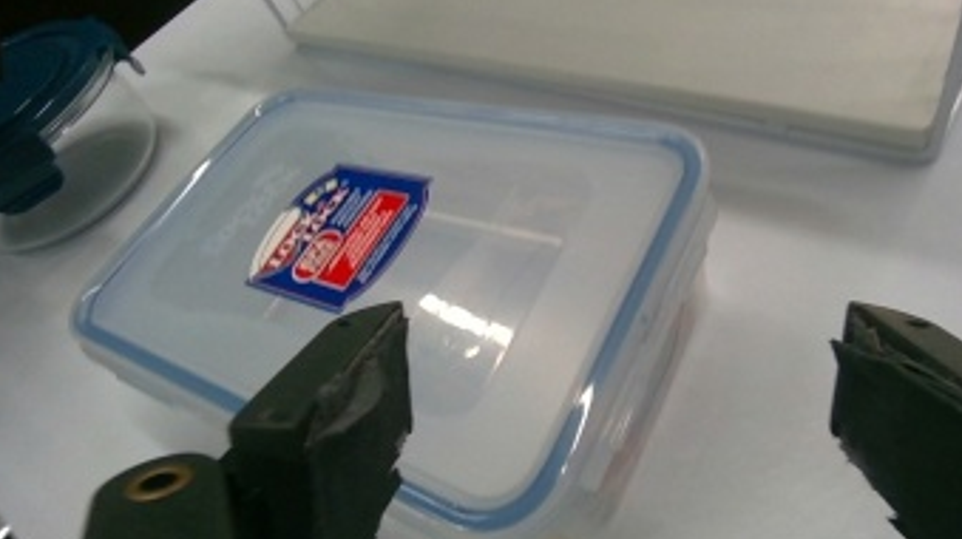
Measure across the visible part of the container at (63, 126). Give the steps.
Actual size ≈ 12.9 cm
Opposite edges: (62, 24), (62, 239)
Apparent size = 239 − 24 = 215 px
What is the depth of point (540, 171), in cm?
18.0
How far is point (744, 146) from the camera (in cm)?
26.0
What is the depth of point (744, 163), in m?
0.26
